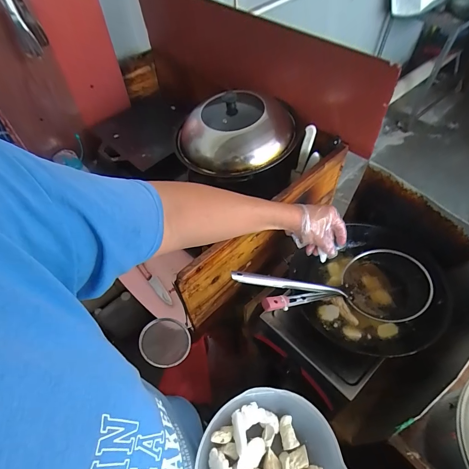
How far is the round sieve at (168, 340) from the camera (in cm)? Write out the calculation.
Edge pixels: (138, 343), (191, 343)
Actual span ≈ 12.7 cm
Span in pixels = 191 − 138 = 53 px
Focal length ≈ 300 px
Depth = focal length × actual span ÷ span in pixels = 300 × 12.7 ÷ 53 = 71.9 cm
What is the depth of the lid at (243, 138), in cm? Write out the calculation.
Edge pixels: (178, 133), (295, 132)
Actual span ≈ 28.9 cm
Span in pixels = √((295 − 178)² + (133 − 132)²) = 117 px
Depth = focal length × actual span ÷ span in pixels = 300 × 28.9 ÷ 117 = 74.1 cm
